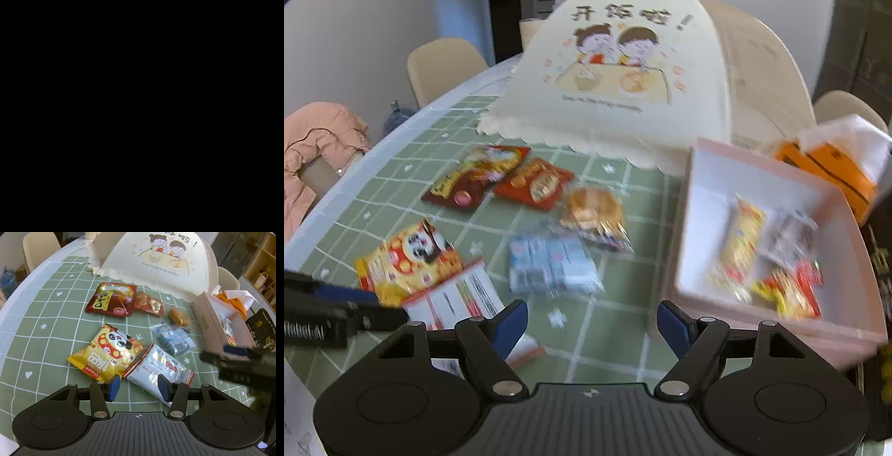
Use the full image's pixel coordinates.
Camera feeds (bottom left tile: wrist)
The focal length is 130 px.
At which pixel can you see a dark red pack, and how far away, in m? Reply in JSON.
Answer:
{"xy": [112, 299], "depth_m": 0.261}

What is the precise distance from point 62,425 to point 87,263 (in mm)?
482

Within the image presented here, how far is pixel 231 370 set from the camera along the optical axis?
11.9 cm

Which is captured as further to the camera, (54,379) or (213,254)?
(213,254)

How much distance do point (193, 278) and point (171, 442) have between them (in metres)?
0.437

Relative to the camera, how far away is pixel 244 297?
343 mm

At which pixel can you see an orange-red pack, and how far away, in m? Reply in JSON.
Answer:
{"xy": [148, 303], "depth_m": 0.290}

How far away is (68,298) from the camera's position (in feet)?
0.822

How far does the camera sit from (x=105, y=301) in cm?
25.5

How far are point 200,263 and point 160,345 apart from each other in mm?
328

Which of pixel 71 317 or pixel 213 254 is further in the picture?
pixel 213 254

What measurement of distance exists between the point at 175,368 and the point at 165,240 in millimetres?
387

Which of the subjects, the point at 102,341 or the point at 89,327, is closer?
the point at 102,341

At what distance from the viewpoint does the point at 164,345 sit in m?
0.255

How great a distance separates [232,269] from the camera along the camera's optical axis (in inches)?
41.10

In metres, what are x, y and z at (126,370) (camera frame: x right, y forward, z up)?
(-0.019, 0.194, -0.037)

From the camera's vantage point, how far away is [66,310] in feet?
0.762

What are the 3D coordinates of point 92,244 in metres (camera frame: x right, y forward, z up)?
(-0.241, 0.484, 0.533)

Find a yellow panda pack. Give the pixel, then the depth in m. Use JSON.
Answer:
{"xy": [107, 356], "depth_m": 0.182}

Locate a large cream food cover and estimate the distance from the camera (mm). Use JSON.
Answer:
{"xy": [155, 260], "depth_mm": 331}

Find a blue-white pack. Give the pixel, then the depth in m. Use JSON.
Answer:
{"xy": [176, 340], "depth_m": 0.252}

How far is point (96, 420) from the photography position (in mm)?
56

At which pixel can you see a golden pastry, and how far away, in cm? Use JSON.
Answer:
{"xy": [179, 317], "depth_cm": 28.0}
